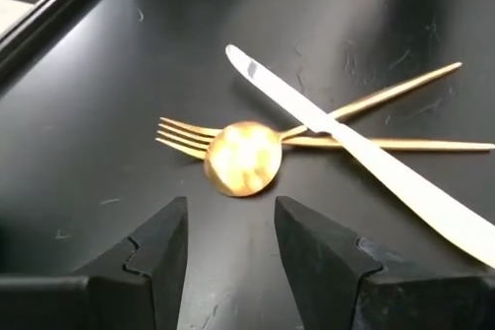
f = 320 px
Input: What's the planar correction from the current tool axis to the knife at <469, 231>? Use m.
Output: right by 0.133 meters and down by 0.041 meters
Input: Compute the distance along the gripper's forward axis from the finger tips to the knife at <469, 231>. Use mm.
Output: 49 millimeters
